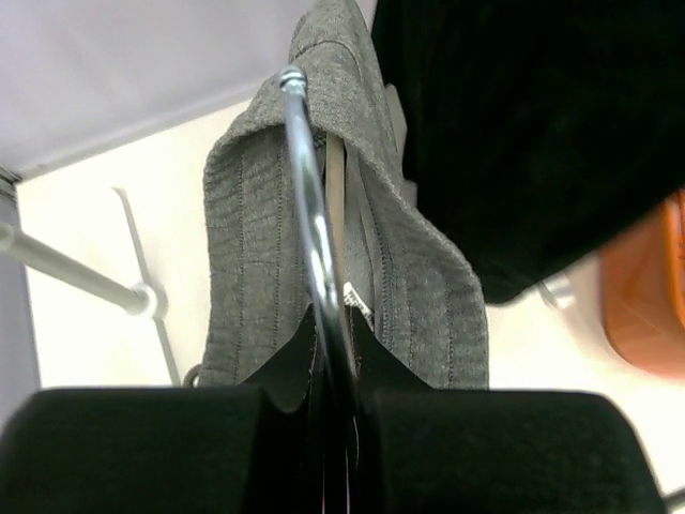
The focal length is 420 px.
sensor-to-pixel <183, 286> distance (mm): 571
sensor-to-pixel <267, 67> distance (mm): 650
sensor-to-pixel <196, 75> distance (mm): 614
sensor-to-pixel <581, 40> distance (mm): 194
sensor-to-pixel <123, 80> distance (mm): 576
